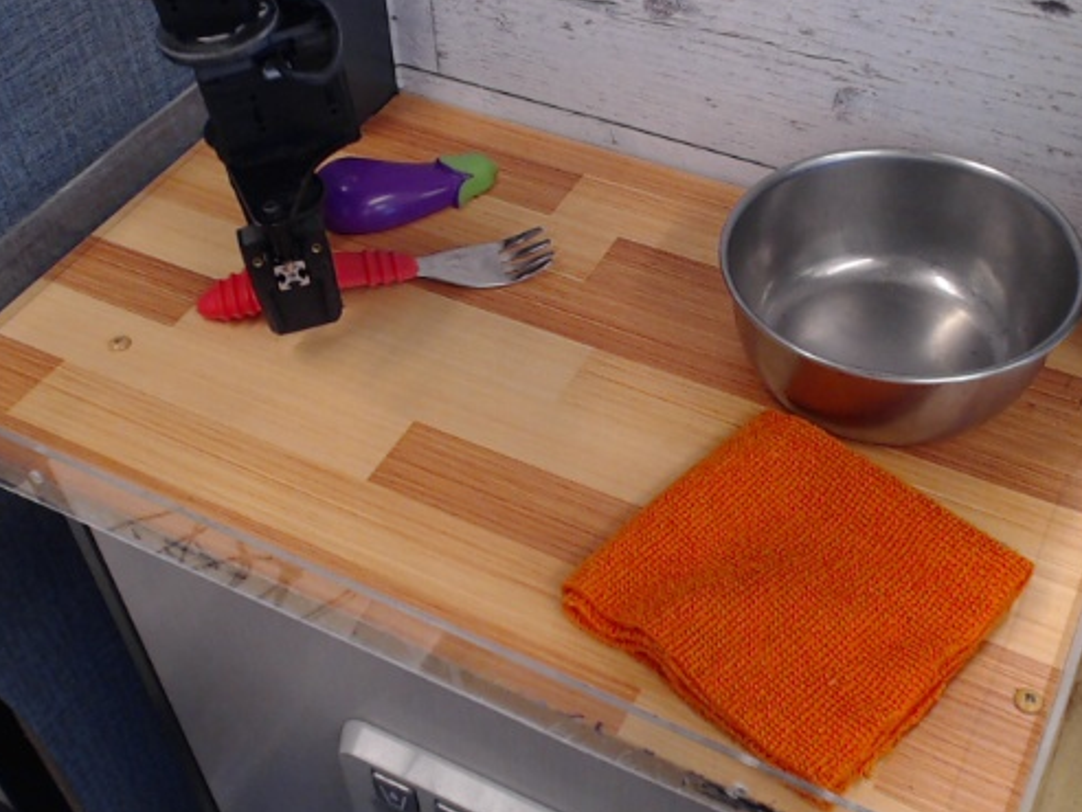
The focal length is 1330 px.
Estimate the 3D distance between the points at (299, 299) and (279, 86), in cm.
7.9
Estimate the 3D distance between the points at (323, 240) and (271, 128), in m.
0.041
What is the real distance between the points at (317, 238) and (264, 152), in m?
0.034
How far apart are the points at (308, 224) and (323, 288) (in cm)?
3.5
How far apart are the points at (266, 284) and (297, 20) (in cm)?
8.9
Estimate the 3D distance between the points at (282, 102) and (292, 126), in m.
0.010
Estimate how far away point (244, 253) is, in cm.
44.4
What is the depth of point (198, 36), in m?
0.419
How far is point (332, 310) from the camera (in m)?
0.479
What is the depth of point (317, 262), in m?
0.456
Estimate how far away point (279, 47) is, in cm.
42.5
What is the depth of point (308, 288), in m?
0.475
